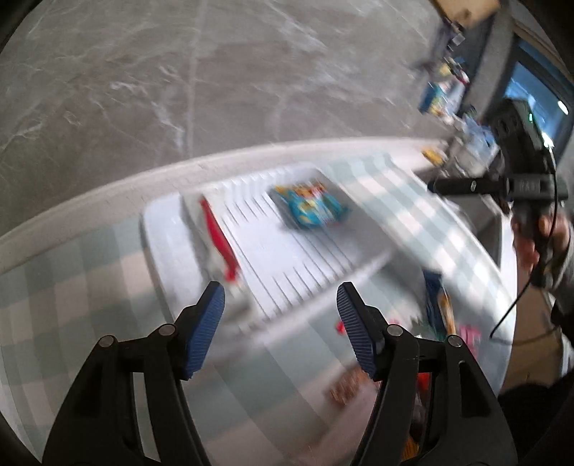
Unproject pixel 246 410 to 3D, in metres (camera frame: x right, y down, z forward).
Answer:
(-0.040, 0.172, 0.170)

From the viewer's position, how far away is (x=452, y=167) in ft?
3.344

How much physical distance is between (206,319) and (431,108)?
960 millimetres

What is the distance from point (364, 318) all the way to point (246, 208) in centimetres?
28.0

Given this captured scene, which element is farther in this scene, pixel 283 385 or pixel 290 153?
pixel 290 153

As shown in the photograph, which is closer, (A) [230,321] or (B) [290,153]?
(A) [230,321]

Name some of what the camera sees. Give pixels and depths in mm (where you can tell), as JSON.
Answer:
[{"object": "white ribbed tray", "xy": [161, 244], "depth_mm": 255}, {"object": "blue panda snack bag", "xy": [312, 208], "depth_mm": 327}, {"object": "long white-and-red packet", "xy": [219, 240]}]

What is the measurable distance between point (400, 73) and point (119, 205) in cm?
63.7

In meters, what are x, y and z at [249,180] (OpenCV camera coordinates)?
(-0.061, -0.087, 0.343)

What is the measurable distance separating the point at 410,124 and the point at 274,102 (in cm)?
57.1

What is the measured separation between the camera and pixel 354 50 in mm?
275

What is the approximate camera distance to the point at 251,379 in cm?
19.2

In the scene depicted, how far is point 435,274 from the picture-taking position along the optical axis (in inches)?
13.30

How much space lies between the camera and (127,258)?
232 mm

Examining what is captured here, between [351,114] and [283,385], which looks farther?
[351,114]

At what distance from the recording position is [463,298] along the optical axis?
33.4 centimetres

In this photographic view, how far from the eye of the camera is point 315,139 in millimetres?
400

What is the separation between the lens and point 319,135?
15.74 inches
